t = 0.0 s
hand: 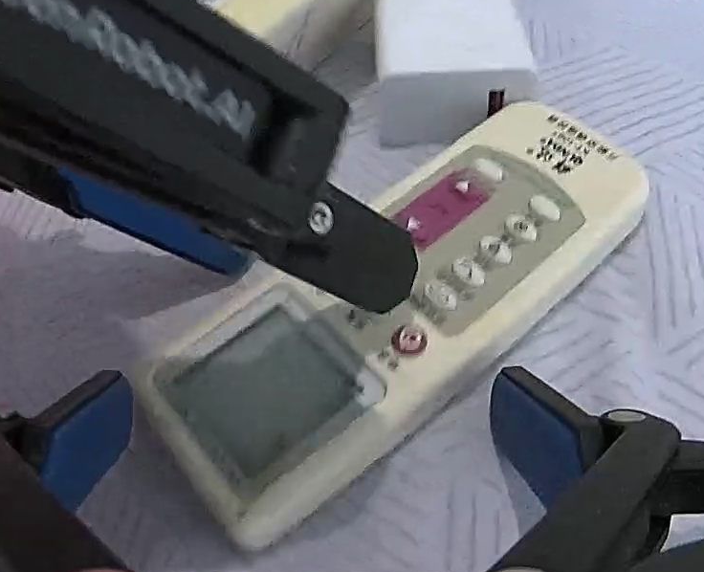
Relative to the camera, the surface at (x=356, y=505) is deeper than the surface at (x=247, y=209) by 0.067 m.
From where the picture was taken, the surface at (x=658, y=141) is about 0.211 m away.
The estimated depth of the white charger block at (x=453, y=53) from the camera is 0.205 m.
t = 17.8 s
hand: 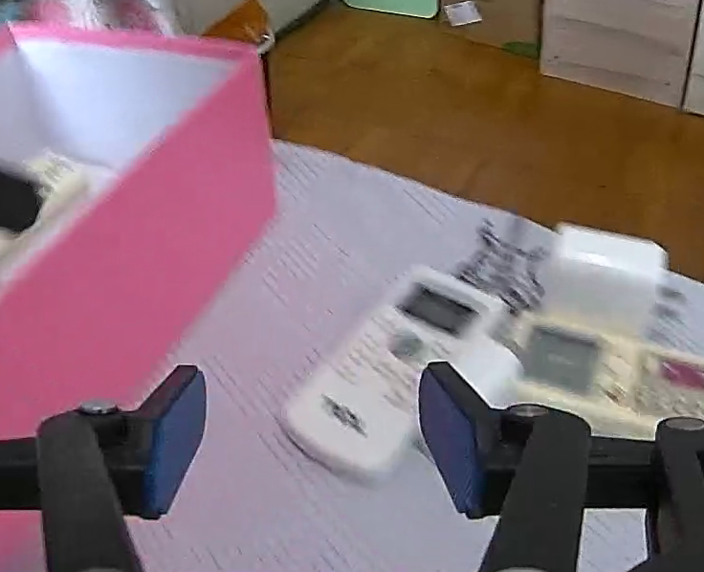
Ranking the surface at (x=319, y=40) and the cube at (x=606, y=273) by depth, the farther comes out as the surface at (x=319, y=40).
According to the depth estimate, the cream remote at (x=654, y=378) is 0.320 m from the camera.
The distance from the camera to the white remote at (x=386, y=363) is 0.335 m.
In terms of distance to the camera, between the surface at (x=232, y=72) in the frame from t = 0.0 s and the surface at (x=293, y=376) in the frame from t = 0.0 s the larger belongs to the surface at (x=293, y=376) in the frame from t = 0.0 s.
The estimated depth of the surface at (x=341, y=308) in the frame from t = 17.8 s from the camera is 0.383 m.
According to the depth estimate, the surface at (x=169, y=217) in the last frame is 0.331 m from the camera.
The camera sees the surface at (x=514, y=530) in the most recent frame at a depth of 0.070 m.
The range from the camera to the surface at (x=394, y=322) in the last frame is 0.354 m.
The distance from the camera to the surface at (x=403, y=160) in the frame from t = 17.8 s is 1.787 m.
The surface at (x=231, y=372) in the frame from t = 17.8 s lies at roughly 0.353 m from the camera.
